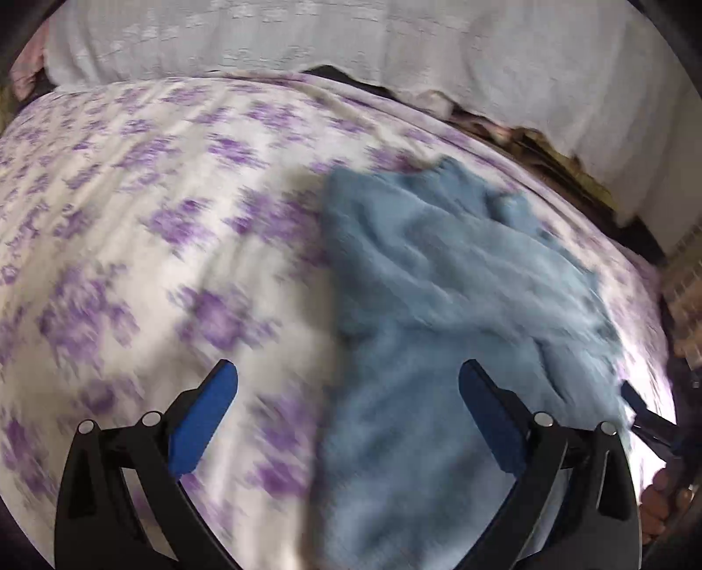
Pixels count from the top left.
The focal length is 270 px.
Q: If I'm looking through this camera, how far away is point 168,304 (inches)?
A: About 5.0 inches.
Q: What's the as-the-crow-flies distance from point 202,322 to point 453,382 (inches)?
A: About 5.7 inches.
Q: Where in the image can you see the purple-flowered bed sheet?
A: 184,228
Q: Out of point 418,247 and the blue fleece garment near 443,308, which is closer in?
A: The blue fleece garment near 443,308.
